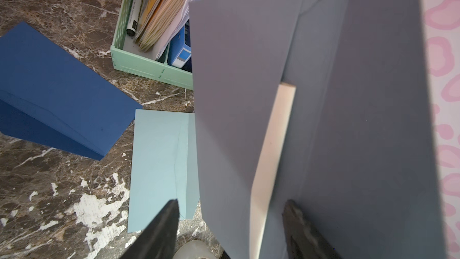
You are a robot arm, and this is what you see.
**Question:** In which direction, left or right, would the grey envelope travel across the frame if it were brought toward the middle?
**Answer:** left

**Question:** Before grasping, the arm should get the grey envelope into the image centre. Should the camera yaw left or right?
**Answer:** right

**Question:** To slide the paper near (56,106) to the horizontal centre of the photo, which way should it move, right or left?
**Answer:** right

